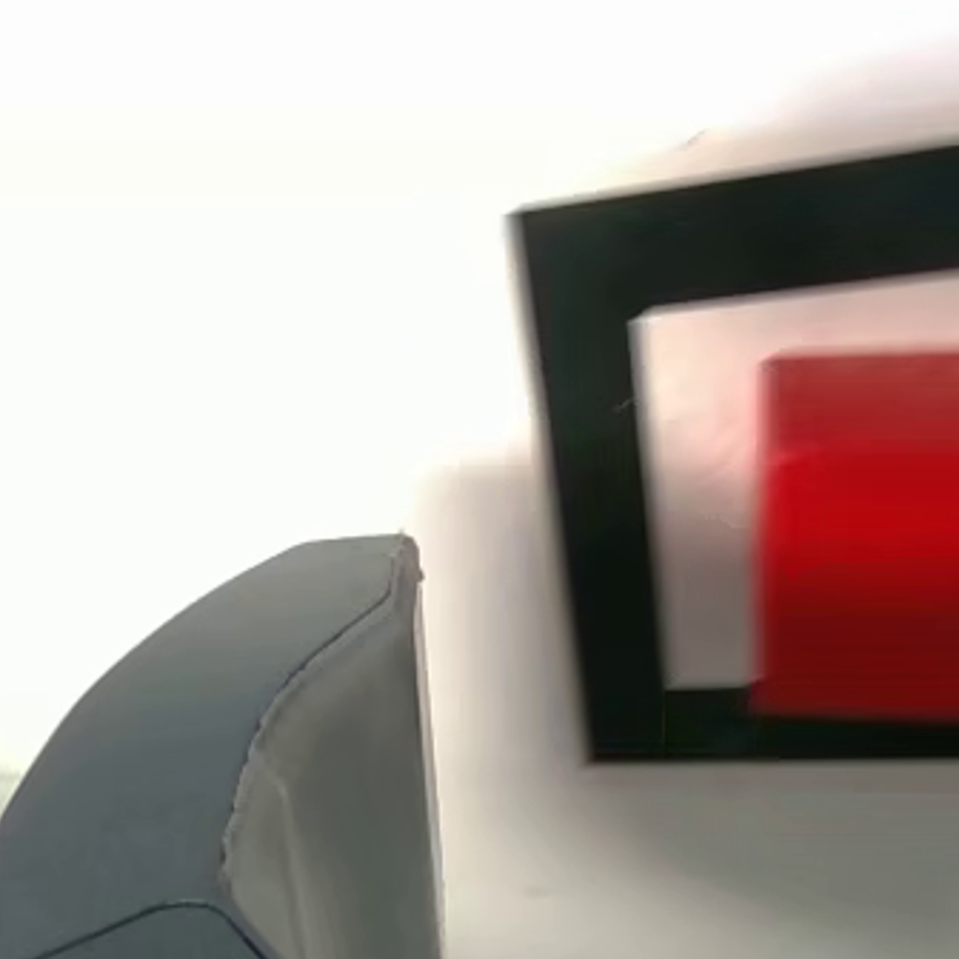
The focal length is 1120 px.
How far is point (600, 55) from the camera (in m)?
0.157
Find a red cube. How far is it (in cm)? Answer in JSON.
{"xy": [943, 489], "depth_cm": 13.8}
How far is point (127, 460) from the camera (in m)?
0.212
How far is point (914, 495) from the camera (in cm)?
13.9
